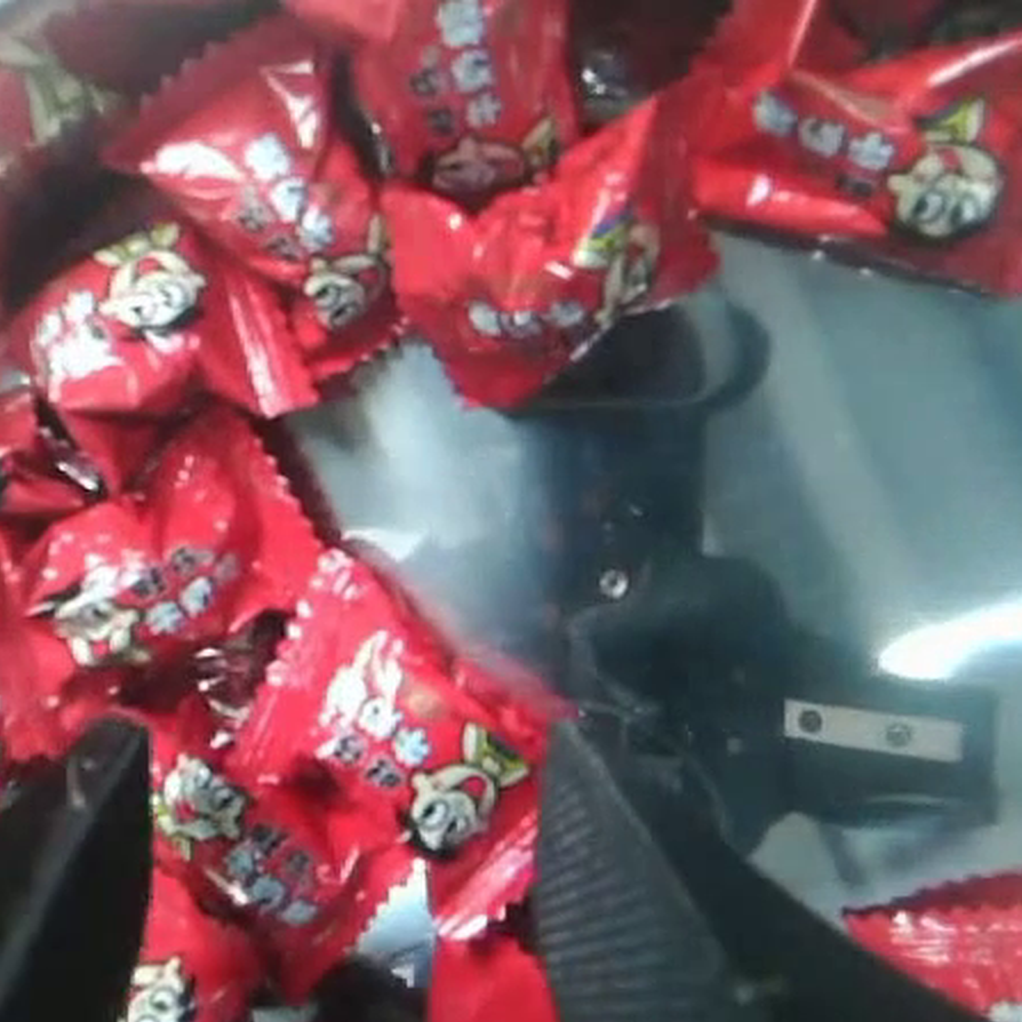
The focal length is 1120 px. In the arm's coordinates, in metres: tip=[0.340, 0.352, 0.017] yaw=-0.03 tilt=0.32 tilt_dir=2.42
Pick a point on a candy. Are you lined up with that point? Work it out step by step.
Candy: at (462, 92)
Spot straight below the gripper: (368, 771)
Offset right in the picture ≈ 0.008 m
Offset up in the picture ≈ 0.073 m
Picture right, in the arm's axes = (cos(yaw), sin(yaw)) = (cos(-0.03), sin(-0.03)) = (1.000, -0.030)
Picture up, in the arm's axes = (-sin(yaw), cos(yaw)) = (0.030, 1.000)
Move = offset right × picture right + offset up × picture up = 0.008 × (1.000, -0.030) + 0.073 × (0.030, 1.000) = (0.010, 0.073) m
Goal = tip + move = (0.340, 0.352) + (0.010, 0.073) = (0.350, 0.425) m
Length of the move = √(0.010² + 0.073²) = 0.074 m
Lined up (within 0.02 m)? 0.074 ≥ 0.02, so no
